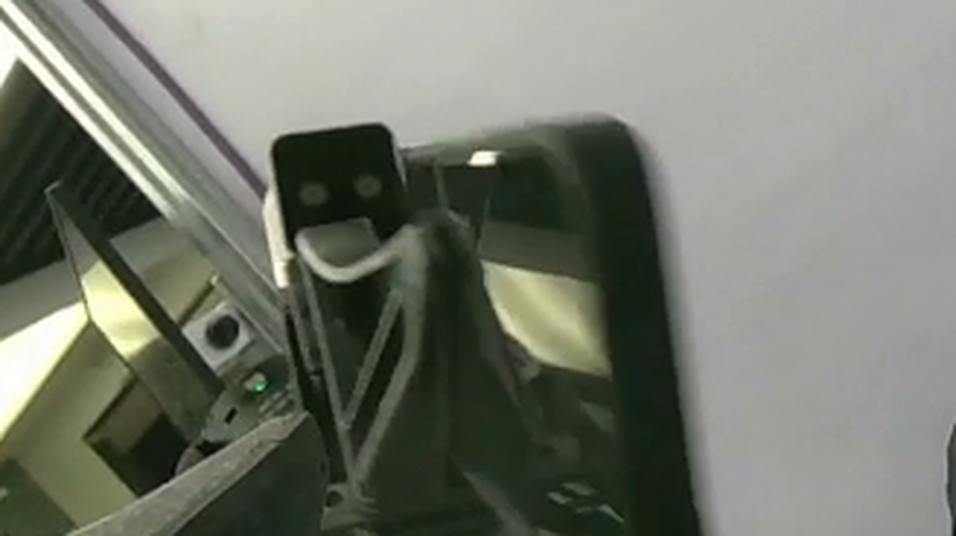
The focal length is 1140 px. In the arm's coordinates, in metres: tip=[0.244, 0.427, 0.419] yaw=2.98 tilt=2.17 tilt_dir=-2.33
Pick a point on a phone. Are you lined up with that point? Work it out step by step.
Phone: pixel (616, 365)
Where the gripper would land, going straight down: (638, 434)
Offset right in the image ≈ 0.004 m
Offset up in the image ≈ -0.003 m
Image right, in the arm's axes = (cos(yaw), sin(yaw)) = (cos(2.98), sin(2.98)) = (-0.987, 0.161)
Image up, in the arm's axes = (-sin(yaw), cos(yaw)) = (-0.161, -0.987)
Move = offset right · image right + offset up · image up = 0.004 · (-0.987, 0.161) + (-0.003) · (-0.161, -0.987) = (-0.003, 0.004) m
Goal = tip + move = (0.244, 0.427) + (-0.003, 0.004) = (0.241, 0.431) m
Length of the move = √((-0.003)² + 0.004²) = 0.005 m
Lined up (within 0.02 m)? 0.005 < 0.02, so yes
